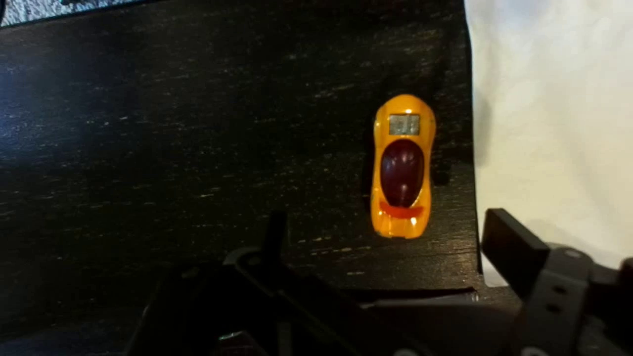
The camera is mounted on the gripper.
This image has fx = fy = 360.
The true width of the small orange toy car is 2.8 cm.
When the black table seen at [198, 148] and the small orange toy car are compared by distance to the camera, the closer is the small orange toy car.
The object referred to as the small orange toy car is roughly 7.1 cm long.
From the black table to the small orange toy car seen at [403, 222] it is 12.2 cm.
